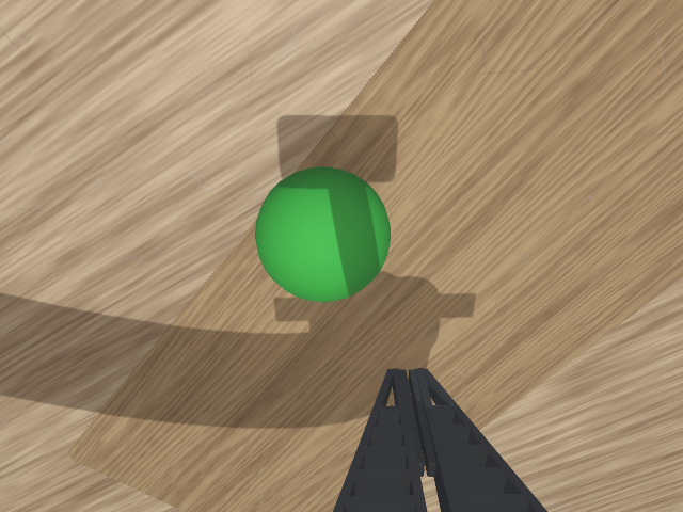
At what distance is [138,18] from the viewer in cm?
18.5

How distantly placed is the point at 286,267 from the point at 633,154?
18.0cm

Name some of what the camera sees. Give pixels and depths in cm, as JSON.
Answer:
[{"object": "ball", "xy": [322, 234], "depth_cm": 16.6}]

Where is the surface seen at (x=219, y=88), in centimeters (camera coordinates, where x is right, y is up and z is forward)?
(-5.6, 7.6, 19.7)

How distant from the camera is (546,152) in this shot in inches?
8.38

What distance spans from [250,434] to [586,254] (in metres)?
0.235

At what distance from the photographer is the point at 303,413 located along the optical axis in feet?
0.928

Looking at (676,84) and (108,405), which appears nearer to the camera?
(676,84)

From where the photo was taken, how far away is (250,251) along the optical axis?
232mm

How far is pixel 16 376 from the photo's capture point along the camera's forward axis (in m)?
0.265

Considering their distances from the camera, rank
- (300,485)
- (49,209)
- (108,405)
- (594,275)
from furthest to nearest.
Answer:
(300,485) > (108,405) > (594,275) > (49,209)

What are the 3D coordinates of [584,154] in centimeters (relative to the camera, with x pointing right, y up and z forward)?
(12.0, 5.0, 21.4)

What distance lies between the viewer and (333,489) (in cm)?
31.5

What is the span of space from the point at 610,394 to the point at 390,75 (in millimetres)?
247

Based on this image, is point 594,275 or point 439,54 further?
point 594,275

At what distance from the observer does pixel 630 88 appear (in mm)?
201

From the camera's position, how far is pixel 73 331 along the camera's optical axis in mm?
252

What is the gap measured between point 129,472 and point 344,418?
15.7 cm
